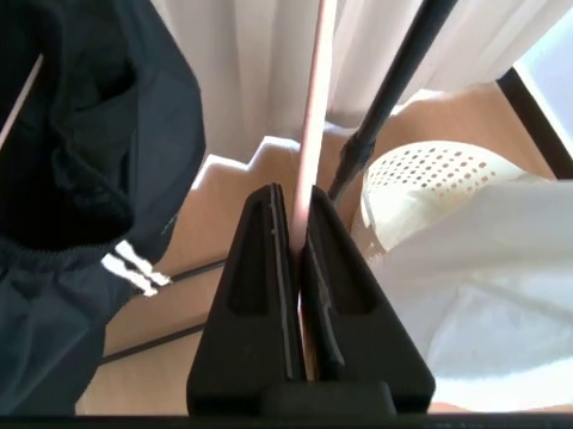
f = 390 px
### In this photo, does the surface at 160,315 lie less than 0.8 metres from the point the shot was taken from?
A: No B: Yes
A

### camera to the surface at 487,62 distance pls
A: 0.5 metres B: 0.3 metres C: 0.9 metres D: 1.4 metres
D

### the depth at the surface at 458,191?
A: 0.5 metres B: 1.2 metres C: 0.8 metres D: 0.3 metres
B

